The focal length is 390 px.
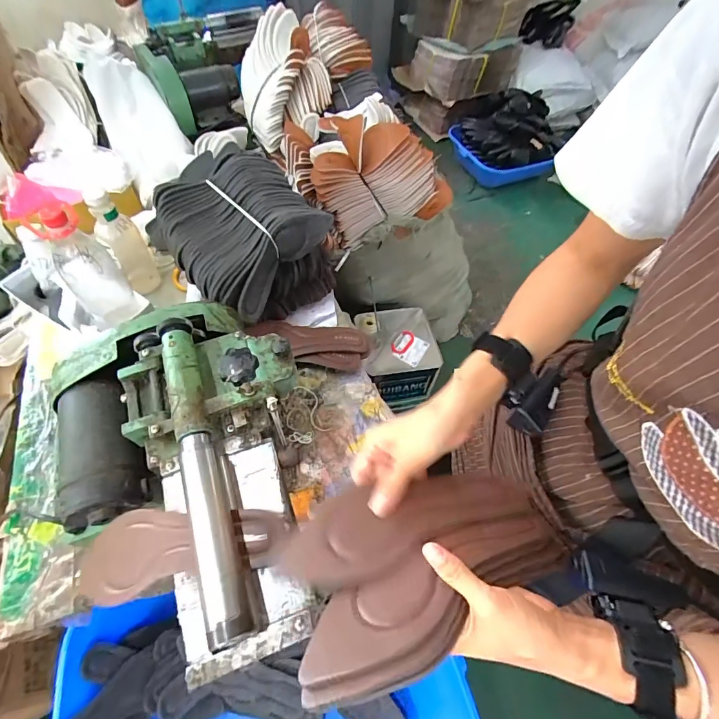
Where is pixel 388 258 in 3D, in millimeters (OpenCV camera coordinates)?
(80, -285, 1102)

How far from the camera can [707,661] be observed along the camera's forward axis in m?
0.272

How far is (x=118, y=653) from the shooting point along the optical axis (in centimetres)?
66.6

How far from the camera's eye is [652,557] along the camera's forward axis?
1.135 feet

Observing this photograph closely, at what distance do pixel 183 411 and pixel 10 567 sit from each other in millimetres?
421

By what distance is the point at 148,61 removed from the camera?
94.0cm

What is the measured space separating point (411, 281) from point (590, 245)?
895 mm

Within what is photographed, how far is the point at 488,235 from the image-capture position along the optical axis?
6.371 ft

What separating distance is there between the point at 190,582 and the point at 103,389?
26.1 cm

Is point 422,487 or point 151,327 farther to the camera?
point 151,327

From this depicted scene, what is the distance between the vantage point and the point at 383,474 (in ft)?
1.257

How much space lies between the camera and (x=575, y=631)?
294mm

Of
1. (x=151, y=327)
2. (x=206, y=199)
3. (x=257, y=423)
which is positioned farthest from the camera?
(x=206, y=199)

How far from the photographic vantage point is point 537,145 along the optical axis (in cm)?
193.7

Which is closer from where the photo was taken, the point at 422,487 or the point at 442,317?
the point at 422,487

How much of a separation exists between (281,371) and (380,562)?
0.793 feet

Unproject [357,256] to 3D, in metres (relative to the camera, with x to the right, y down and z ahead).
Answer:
(-0.007, -0.278, 1.051)

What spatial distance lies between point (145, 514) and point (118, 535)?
1.32 inches

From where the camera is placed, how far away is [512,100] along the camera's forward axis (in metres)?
1.871

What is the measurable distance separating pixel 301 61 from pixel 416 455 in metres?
0.937

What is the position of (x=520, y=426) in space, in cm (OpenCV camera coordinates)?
(15.5, 6.4, 39.1)

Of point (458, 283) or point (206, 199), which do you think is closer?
point (206, 199)

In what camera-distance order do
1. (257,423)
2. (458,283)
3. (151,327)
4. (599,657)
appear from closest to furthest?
(599,657), (257,423), (151,327), (458,283)
